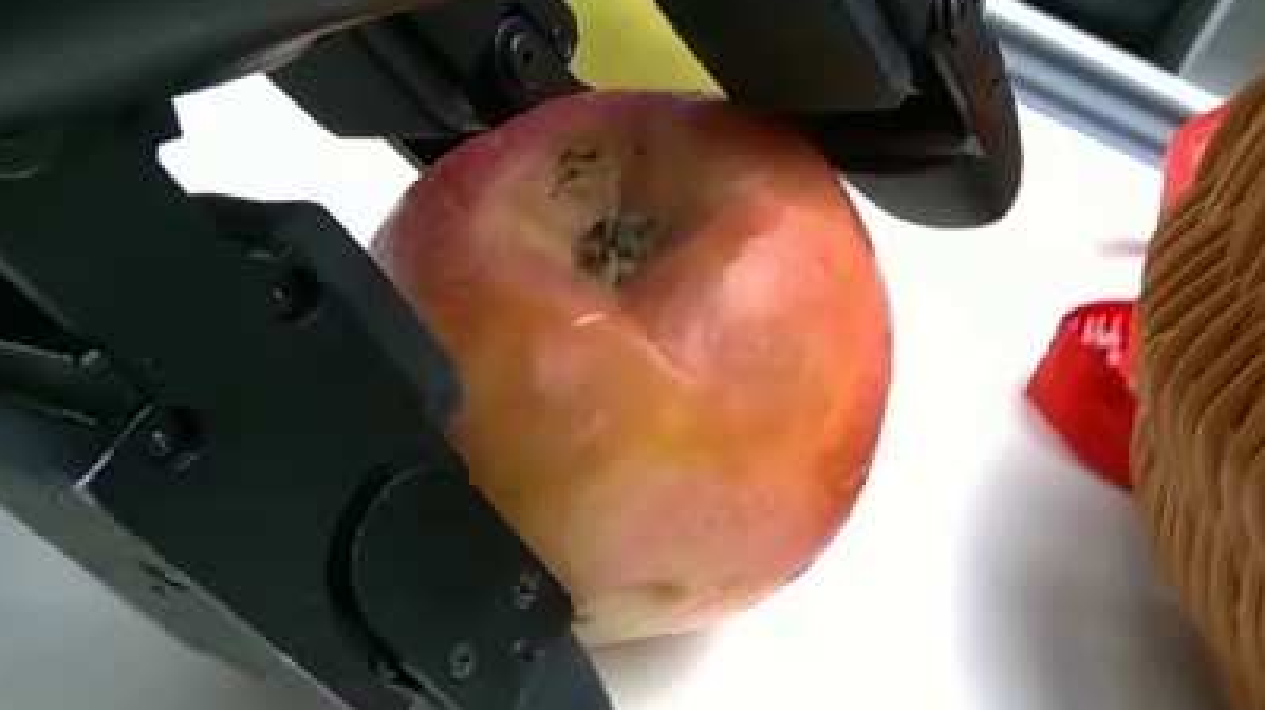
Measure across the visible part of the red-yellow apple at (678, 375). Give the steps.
Actual span: about 6.1 cm
Endpoints: (550, 102), (779, 589)
Span in pixels = sqrt((779 - 550)^2 + (589 - 102)^2) = 538 px
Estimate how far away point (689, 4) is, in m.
0.13
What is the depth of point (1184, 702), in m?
0.20
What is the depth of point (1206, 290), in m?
0.19
